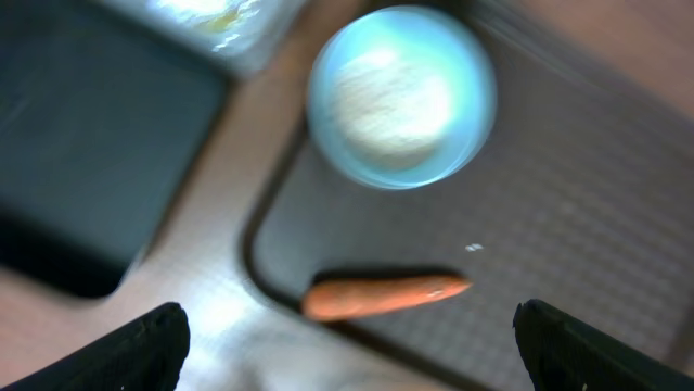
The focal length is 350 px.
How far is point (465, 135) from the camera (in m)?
0.254
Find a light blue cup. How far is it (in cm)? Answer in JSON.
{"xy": [413, 30], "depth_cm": 25.1}
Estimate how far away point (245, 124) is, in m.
0.273
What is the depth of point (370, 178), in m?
0.284
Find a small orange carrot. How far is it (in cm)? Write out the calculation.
Pixel: (350, 298)
Opposite edges: (303, 303), (470, 286)
Size in the image = √((470 − 303)² + (303 − 286)²) = 168 px
Real size ≈ 13.7 cm
Distance from the camera = focal length × real size / size in the image = 350 × 13.7 / 168 = 28.5 cm
